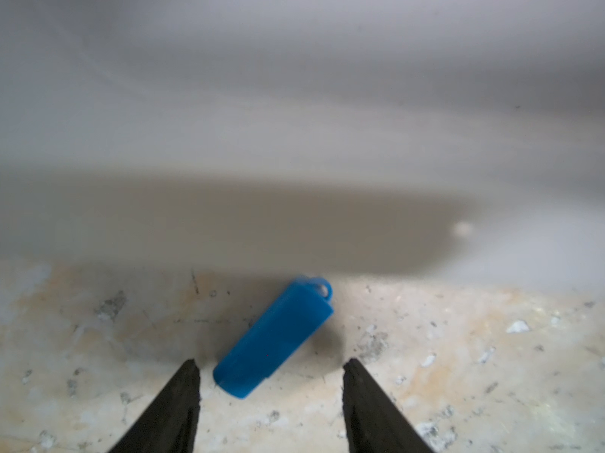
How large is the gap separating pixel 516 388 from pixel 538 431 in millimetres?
29

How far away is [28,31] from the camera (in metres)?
0.062

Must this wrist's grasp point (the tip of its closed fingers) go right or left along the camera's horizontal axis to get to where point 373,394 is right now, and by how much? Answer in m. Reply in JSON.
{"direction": "right", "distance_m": 0.029}

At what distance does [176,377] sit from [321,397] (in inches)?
2.37

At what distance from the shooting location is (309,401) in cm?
10.7

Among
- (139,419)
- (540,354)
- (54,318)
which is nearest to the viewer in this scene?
(139,419)

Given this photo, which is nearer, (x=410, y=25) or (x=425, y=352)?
(x=410, y=25)

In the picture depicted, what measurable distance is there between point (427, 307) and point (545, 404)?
7.4 centimetres

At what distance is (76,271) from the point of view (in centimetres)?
8.3

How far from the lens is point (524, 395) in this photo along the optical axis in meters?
0.115

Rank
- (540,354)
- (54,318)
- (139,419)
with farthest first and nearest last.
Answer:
(540,354) → (54,318) → (139,419)

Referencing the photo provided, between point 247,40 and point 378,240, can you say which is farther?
point 378,240

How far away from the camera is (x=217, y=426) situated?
10.8 centimetres

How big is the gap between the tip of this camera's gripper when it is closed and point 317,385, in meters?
0.020

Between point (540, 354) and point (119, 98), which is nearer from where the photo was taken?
point (119, 98)

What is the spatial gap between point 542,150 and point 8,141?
0.533 feet

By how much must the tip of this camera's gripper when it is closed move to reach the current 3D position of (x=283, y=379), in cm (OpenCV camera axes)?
(0.0, 0.8, 0.8)

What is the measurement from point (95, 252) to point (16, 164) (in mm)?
33

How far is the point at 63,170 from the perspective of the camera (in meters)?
0.073

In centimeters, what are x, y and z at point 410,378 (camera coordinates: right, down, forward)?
(4.3, 5.8, 10.8)

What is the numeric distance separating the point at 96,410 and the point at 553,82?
0.193m

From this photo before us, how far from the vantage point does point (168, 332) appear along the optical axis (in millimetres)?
92

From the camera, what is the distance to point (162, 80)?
0.223 ft

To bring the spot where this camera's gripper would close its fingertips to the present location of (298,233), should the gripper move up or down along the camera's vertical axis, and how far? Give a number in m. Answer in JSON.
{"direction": "up", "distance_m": 0.048}

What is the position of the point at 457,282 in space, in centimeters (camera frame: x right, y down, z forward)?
(5.5, 1.9, 9.6)

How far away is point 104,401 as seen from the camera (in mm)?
100

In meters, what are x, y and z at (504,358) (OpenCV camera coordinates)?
(0.079, 0.049, 0.108)
